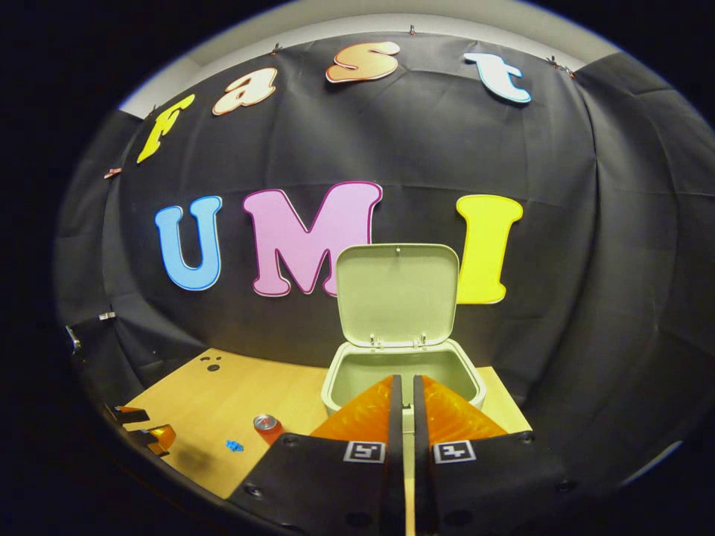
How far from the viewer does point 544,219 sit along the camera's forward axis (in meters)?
0.436

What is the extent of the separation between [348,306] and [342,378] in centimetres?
13.1

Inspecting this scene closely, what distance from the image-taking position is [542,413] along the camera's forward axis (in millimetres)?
473

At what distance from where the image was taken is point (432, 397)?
10.9 cm

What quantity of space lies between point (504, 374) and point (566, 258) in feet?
1.502

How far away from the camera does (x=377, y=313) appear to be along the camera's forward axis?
1.218 feet

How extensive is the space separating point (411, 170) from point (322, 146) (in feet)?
0.719

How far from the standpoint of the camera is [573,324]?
464 mm

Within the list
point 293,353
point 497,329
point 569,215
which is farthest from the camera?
point 293,353

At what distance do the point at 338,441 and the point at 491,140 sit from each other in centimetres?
62.2

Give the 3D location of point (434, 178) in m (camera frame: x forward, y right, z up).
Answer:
(0.467, 0.159, 0.224)

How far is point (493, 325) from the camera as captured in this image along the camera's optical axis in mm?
548

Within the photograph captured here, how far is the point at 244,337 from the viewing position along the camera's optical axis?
0.730m

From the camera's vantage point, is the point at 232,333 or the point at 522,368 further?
the point at 232,333

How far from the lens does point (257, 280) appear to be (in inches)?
24.05

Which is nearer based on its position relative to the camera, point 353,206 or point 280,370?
point 353,206

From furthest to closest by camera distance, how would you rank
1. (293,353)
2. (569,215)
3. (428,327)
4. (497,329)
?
1. (293,353)
2. (497,329)
3. (569,215)
4. (428,327)

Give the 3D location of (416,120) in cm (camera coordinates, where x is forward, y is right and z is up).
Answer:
(43.7, 11.4, 38.4)

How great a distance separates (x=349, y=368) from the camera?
37.9 centimetres

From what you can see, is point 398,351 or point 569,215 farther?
point 569,215

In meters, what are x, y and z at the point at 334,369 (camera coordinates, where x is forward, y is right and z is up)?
(0.310, -0.039, -0.161)

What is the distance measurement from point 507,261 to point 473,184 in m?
0.224

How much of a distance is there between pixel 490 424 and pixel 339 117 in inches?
24.98
